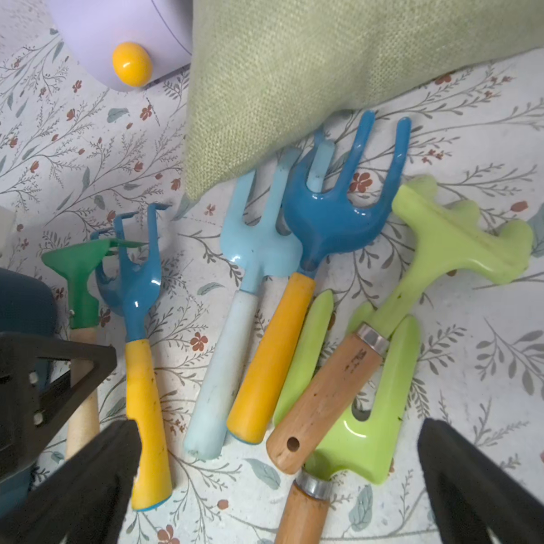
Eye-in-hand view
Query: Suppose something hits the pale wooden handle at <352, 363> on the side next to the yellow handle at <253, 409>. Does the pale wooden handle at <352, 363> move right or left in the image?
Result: right
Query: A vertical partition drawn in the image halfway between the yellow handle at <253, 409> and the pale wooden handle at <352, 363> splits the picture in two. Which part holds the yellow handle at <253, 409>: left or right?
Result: left
